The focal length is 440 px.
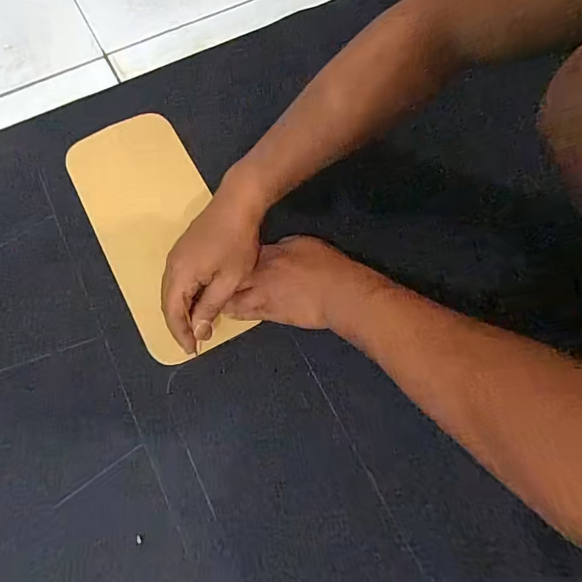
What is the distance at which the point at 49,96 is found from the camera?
19.30 inches

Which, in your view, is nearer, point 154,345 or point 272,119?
point 154,345

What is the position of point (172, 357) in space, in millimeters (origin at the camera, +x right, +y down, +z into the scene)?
(-125, 63, 449)

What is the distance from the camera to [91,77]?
1.666ft

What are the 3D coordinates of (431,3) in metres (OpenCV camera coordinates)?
(0.108, -0.226, 0.329)

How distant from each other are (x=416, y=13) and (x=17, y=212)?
0.46 meters

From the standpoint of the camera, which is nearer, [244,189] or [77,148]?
[244,189]

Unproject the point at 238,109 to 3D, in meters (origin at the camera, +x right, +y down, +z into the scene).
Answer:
(-0.072, -0.250, 0.555)

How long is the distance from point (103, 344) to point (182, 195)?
0.18 m

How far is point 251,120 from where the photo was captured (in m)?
0.56

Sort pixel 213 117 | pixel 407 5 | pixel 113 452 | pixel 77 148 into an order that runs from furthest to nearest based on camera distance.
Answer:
pixel 213 117
pixel 77 148
pixel 113 452
pixel 407 5

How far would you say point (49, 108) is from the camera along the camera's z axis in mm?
490

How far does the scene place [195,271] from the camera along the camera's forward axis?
37.5cm

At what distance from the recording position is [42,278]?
17.86 inches

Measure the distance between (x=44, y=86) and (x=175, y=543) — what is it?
1.763ft

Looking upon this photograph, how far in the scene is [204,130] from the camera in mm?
553

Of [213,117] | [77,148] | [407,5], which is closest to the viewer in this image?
[407,5]

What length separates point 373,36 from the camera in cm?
34.1

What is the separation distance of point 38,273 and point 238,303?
9.13 inches

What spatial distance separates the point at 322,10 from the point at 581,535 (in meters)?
0.61

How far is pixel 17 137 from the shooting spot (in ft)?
1.55

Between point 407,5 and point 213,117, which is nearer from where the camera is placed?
point 407,5

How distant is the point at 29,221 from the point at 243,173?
0.28m
